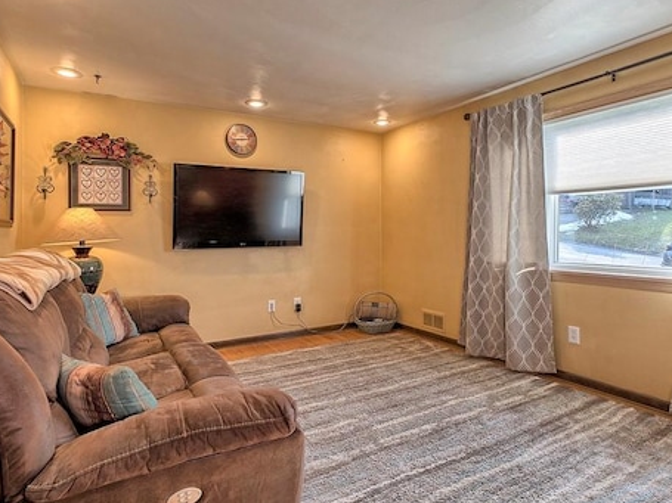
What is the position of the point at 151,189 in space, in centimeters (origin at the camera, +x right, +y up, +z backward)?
(-166, 56, -375)

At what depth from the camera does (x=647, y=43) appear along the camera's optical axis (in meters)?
2.57

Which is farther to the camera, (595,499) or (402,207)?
(402,207)

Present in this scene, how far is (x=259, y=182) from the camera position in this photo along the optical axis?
13.6 ft

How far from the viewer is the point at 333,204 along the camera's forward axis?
15.4ft

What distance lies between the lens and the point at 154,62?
9.49ft

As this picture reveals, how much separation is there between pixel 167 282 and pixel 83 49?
78.9 inches

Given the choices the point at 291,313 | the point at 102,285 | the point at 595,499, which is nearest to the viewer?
the point at 595,499

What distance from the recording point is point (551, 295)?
3.17m

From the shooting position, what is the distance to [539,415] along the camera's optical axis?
2526mm

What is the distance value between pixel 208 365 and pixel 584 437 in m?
2.02

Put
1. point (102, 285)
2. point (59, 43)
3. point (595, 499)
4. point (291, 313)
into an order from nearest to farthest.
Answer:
point (595, 499) < point (59, 43) < point (102, 285) < point (291, 313)

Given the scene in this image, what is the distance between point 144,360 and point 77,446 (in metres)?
1.06

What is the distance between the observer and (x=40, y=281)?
1.56 meters

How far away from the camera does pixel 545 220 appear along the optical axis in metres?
3.18

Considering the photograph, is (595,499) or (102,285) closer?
(595,499)

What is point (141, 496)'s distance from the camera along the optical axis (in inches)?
42.0

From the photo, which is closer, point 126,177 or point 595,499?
point 595,499

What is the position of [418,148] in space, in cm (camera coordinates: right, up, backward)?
(90, 112, -445)

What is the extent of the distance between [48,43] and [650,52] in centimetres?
377

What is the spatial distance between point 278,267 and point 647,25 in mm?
3516

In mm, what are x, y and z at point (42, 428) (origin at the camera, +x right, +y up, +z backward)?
(-717, -432, -1039)

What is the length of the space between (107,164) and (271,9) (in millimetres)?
2195
